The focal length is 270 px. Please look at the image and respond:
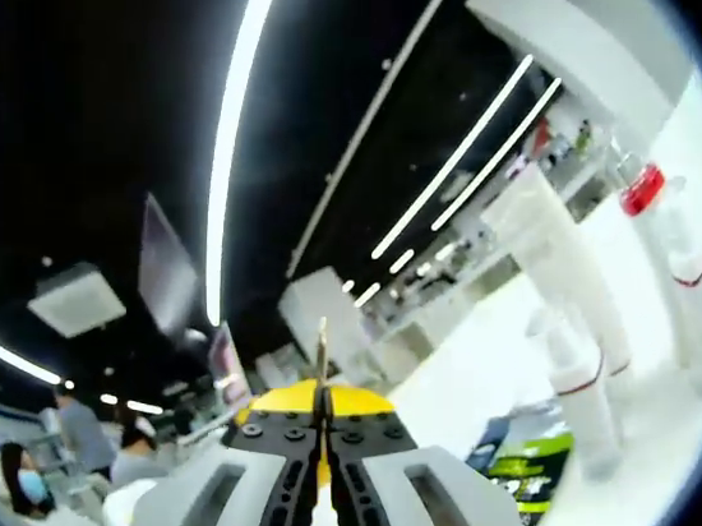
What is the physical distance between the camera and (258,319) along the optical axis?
5.062m

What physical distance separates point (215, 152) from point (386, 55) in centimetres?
186.9

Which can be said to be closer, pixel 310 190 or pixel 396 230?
pixel 310 190

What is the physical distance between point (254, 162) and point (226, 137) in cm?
74.4

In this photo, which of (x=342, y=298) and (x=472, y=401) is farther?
(x=342, y=298)

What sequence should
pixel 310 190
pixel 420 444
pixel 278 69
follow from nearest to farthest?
pixel 420 444 → pixel 278 69 → pixel 310 190

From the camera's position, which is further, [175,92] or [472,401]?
[175,92]

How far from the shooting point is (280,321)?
508.8cm

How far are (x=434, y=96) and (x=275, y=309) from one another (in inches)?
179.19

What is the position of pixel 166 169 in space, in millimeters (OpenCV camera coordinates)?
(-1507, -792, 1769)

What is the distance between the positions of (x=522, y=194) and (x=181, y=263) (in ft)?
2.590

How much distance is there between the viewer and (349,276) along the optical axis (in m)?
5.400

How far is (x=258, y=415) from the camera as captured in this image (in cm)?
7.5

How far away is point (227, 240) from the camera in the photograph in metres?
3.027

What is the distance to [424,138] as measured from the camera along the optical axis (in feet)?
11.472

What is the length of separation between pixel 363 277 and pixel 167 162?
164.82 inches

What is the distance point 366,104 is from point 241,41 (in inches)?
64.86

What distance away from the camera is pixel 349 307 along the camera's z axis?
4784 mm

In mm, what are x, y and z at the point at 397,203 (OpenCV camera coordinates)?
(802, -1007, 4506)

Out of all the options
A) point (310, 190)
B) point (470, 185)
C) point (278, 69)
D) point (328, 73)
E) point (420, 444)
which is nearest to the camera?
point (420, 444)

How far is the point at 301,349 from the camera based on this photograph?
4.950 metres

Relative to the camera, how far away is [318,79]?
1.999 meters

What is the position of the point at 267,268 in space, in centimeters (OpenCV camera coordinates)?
(-127.5, 8.7, 401.1)
